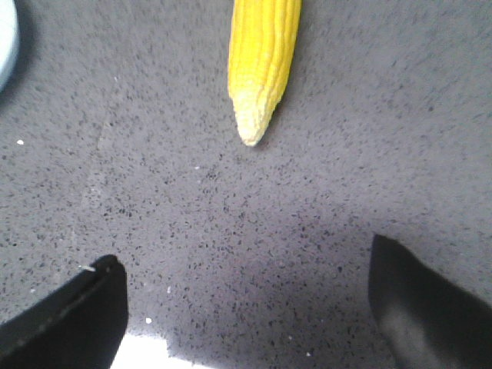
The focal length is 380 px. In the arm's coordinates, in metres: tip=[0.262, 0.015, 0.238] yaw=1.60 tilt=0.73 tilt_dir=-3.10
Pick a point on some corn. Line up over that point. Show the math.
Corn: pixel (264, 30)
Going straight down, the gripper lands at: (255, 302)
Error right in the image ≈ 0.010 m
Error up in the image ≈ 0.168 m
Image right, in the arm's axes = (cos(yaw), sin(yaw)) = (cos(1.60), sin(1.60)) = (-0.029, 1.000)
Image up, in the arm's axes = (-sin(yaw), cos(yaw)) = (-1.000, -0.029)
Move = error right × image right + error up × image up = 0.010 × (-0.029, 1.000) + 0.168 × (-1.000, -0.029) = (-0.168, 0.005) m
Goal = tip + move = (0.262, 0.015) + (-0.168, 0.005) = (0.094, 0.020) m
Length of the move = √((-0.168)² + 0.005²) = 0.168 m
Already lined up (within 0.02 m)? 0.168 ≥ 0.02, so no
